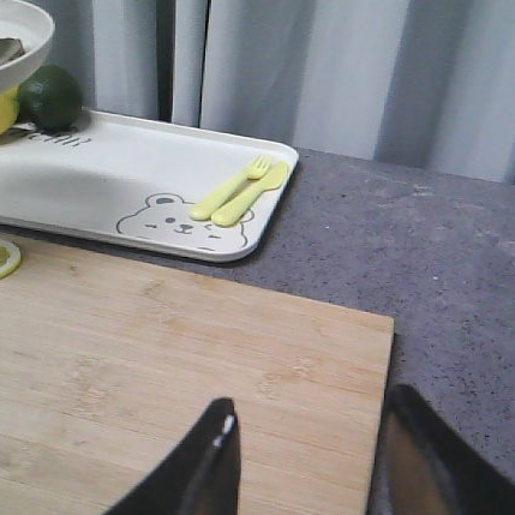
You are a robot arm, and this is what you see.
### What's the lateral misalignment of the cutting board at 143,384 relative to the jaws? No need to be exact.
Left: 0.10 metres.

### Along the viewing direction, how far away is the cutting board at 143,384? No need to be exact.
0.34 metres.

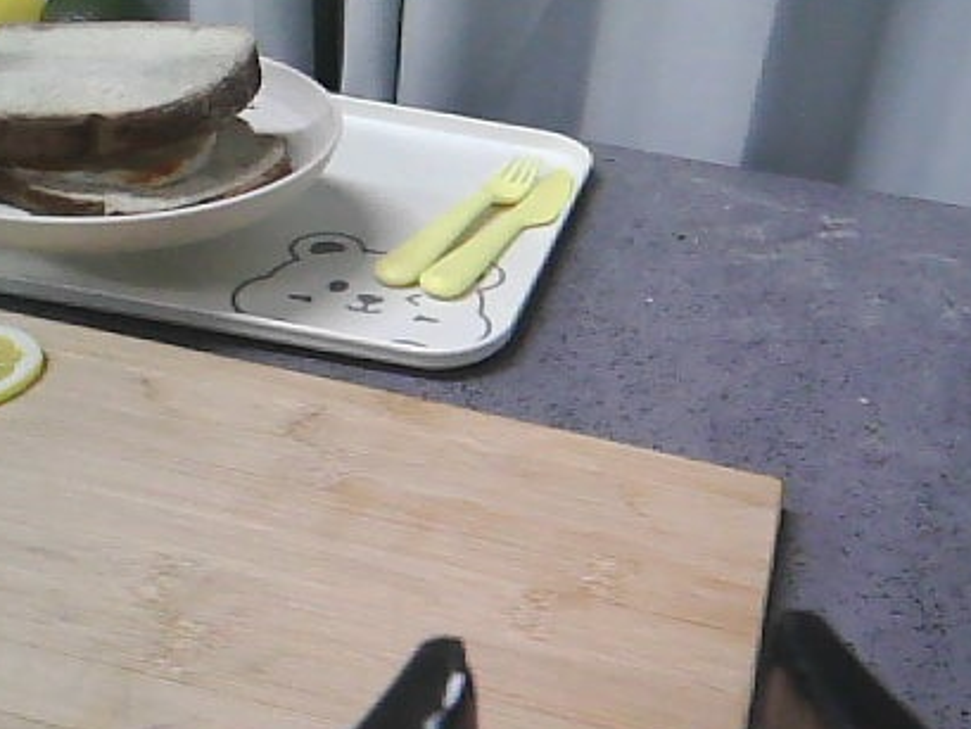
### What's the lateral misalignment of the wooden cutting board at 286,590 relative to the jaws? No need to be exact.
Left: 0.10 metres.

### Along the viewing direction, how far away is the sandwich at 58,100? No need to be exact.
0.47 metres.

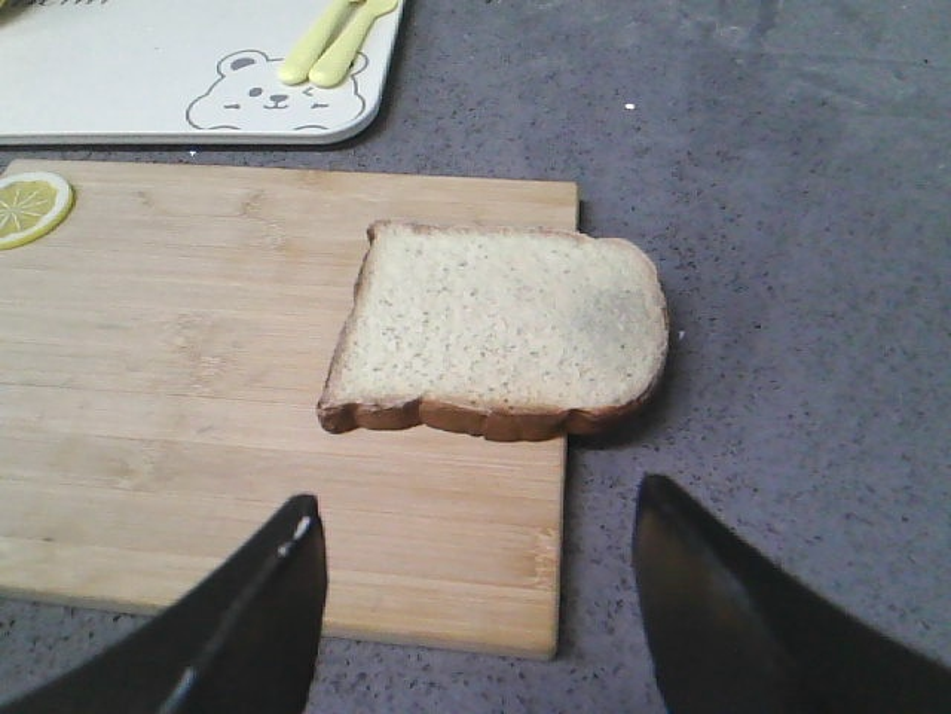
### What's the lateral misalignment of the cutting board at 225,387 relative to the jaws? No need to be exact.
Left: 0.11 metres.

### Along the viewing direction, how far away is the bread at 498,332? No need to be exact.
0.31 metres.

